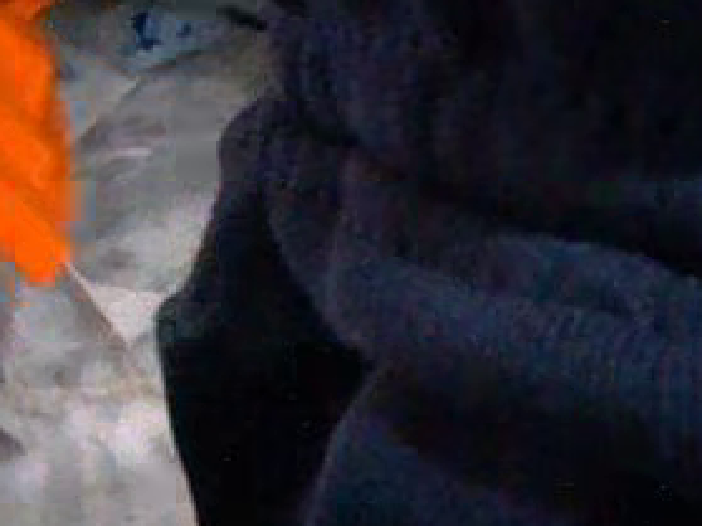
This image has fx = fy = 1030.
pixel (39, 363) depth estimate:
110.4 cm
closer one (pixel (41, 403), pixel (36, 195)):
pixel (36, 195)
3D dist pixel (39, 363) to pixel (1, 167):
35.9 cm
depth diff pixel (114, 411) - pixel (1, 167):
23.6 cm
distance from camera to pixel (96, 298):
112.9 cm
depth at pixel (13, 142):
81.8 cm
